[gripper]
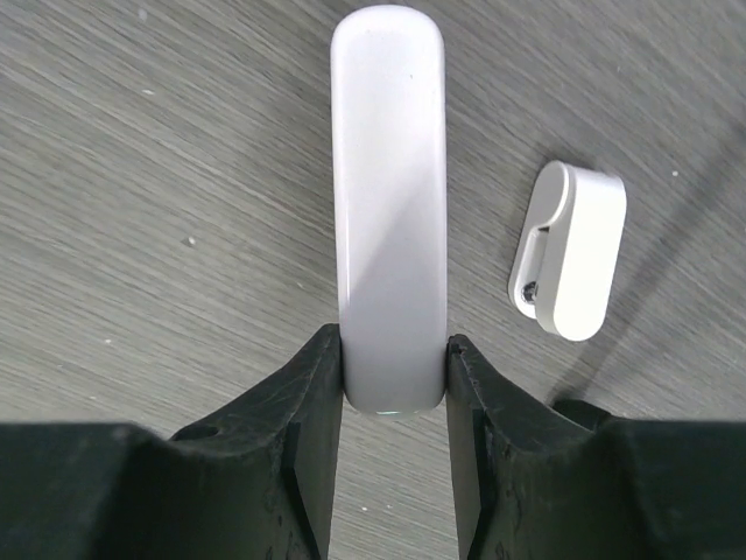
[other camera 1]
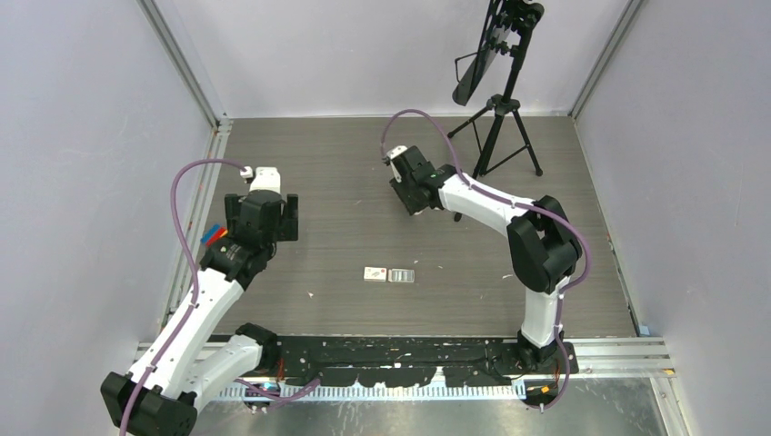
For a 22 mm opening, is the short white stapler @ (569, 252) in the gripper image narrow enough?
no

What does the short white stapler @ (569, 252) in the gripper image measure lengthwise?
63 mm

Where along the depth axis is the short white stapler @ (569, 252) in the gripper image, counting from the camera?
185 mm

